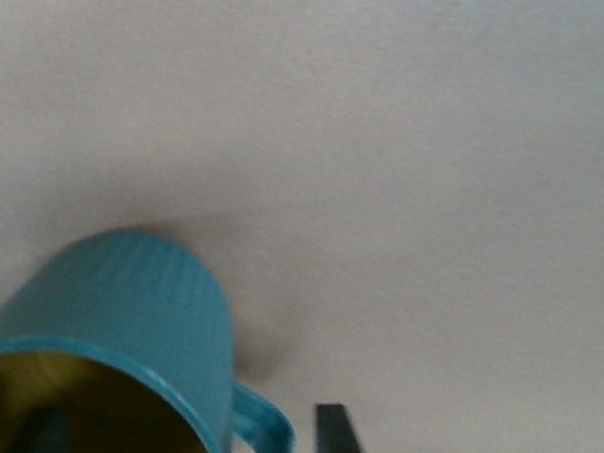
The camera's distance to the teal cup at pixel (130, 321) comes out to 151 mm.
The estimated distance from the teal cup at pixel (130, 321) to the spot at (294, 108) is 100 mm.
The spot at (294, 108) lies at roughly 219 mm from the camera.
